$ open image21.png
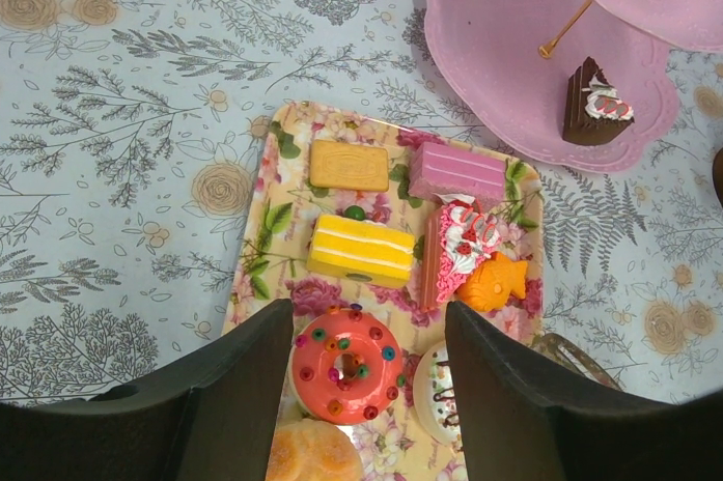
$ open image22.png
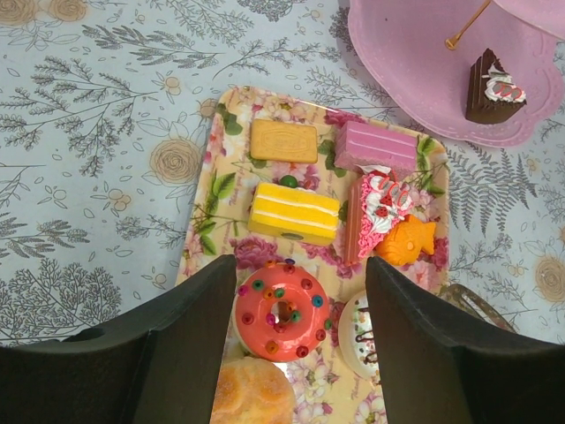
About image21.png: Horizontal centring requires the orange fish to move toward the left.
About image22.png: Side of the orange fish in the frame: right.
